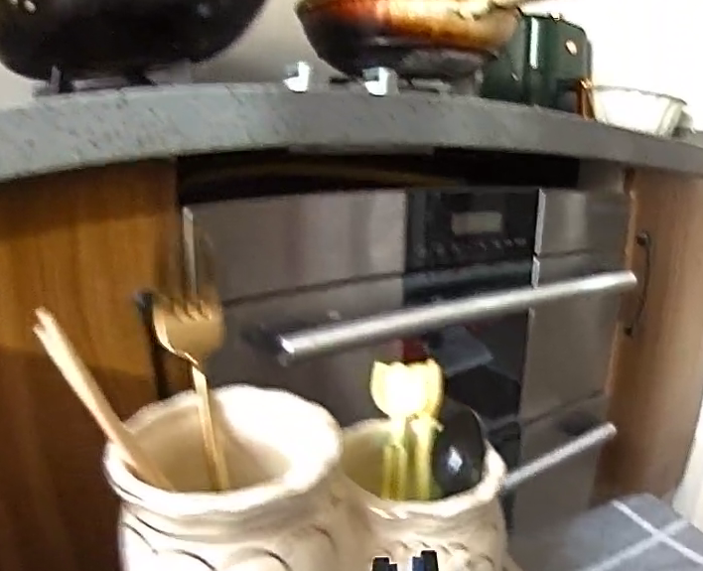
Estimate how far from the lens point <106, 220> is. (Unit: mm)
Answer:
387
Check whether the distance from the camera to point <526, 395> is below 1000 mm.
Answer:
Yes
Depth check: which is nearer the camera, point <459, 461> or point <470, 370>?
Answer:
point <459, 461>
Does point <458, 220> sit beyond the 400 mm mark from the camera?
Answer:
Yes
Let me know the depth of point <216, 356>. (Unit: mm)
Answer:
455
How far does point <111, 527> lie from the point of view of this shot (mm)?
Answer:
420
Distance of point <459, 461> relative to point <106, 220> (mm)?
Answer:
275
